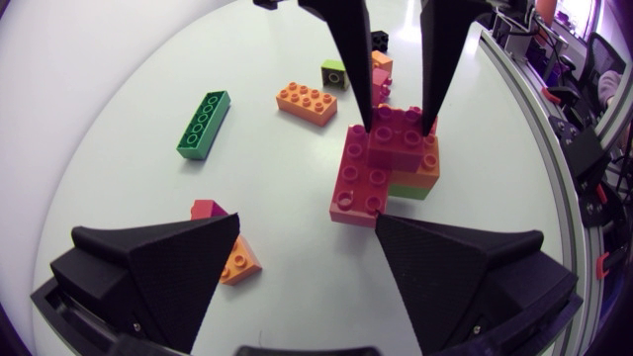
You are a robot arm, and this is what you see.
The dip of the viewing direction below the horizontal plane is 60°.
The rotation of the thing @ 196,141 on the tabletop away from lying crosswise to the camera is 85°.
